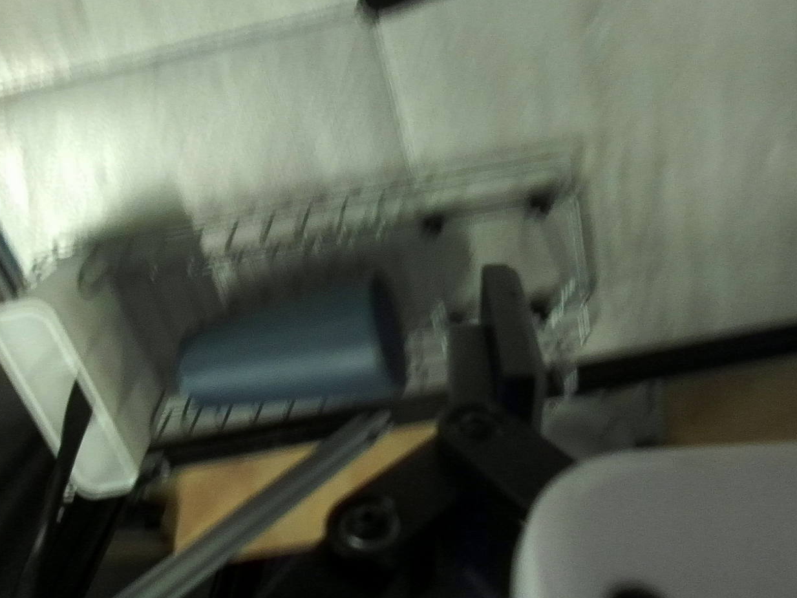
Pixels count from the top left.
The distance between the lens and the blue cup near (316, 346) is 19.2 in.
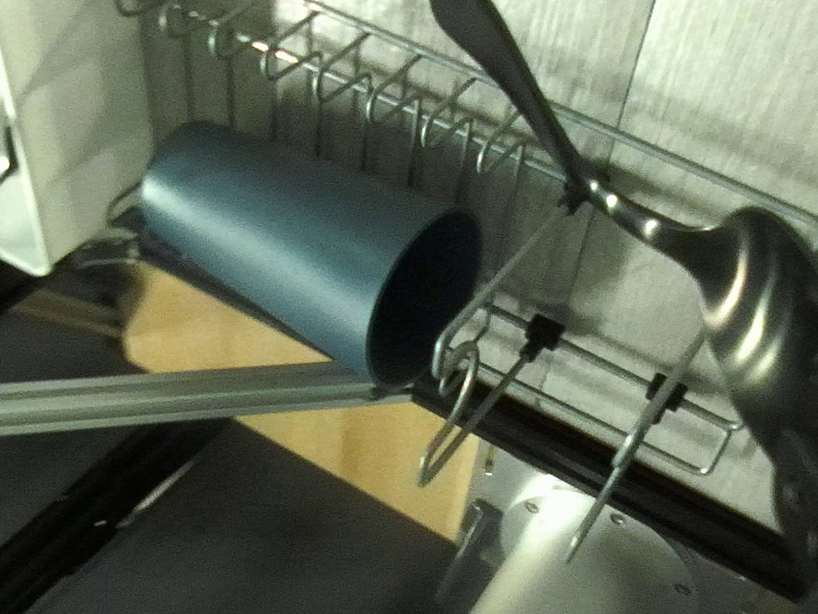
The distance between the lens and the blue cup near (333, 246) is 16.7 in.
